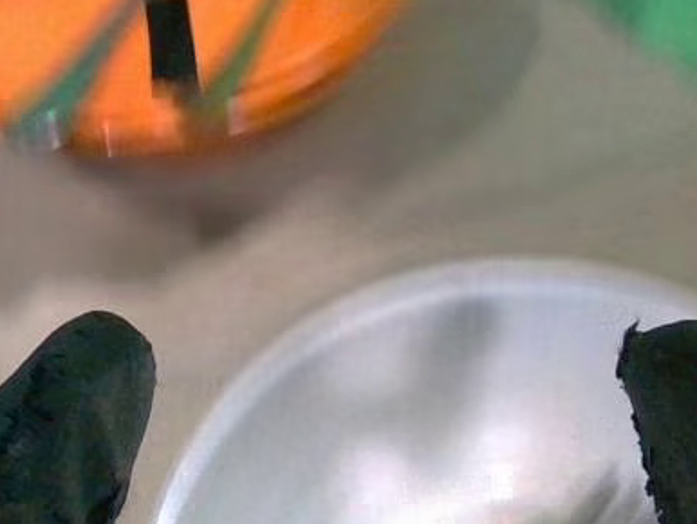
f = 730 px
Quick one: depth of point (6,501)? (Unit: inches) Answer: ~2.4 inches.
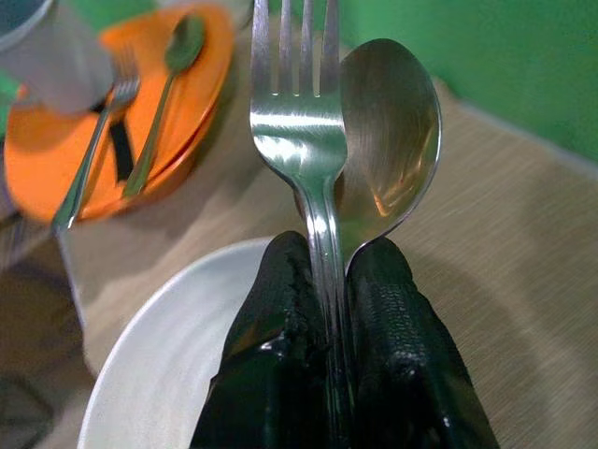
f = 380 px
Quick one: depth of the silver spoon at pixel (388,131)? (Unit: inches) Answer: ~4.5 inches.
